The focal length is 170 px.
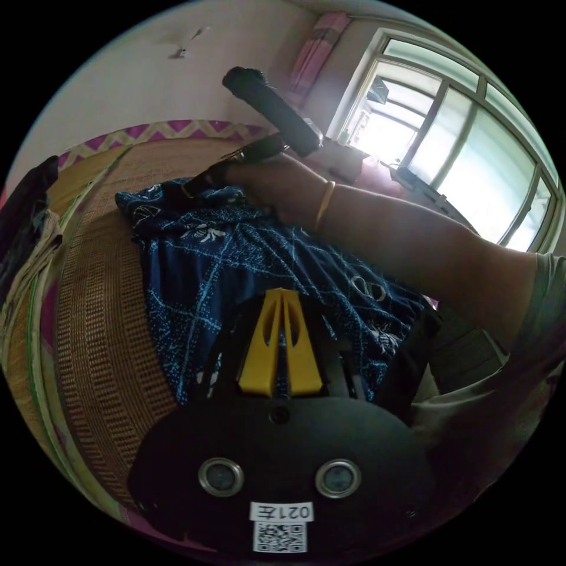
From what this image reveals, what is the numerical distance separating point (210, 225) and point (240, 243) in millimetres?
84

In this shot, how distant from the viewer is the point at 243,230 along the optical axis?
369 millimetres

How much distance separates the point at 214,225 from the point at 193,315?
0.722ft

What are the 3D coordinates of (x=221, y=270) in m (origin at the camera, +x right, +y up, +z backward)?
(-0.111, 0.031, -0.278)

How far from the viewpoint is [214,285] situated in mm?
257

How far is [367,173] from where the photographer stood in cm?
87.9

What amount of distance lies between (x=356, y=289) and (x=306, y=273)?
12.7 cm

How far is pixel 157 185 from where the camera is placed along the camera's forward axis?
0.385 metres

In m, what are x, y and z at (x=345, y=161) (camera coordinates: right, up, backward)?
(0.612, 1.291, -1.323)

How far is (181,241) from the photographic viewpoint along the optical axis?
284 mm

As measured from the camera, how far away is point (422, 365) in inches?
11.06

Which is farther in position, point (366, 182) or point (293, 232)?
point (366, 182)

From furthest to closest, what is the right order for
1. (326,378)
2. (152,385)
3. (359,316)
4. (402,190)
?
(402,190)
(359,316)
(152,385)
(326,378)

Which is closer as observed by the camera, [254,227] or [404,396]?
[404,396]

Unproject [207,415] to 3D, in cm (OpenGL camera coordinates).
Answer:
(-2.7, -4.5, -4.4)

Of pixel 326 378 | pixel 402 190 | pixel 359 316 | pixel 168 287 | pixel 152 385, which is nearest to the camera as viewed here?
pixel 326 378

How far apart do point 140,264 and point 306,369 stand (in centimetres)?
33.1

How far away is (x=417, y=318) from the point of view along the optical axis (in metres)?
0.364

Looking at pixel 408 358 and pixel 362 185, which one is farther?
pixel 362 185

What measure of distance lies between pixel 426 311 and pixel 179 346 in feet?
1.983

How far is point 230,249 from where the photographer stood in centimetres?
31.9

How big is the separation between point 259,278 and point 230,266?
57mm

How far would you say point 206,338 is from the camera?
20.7cm
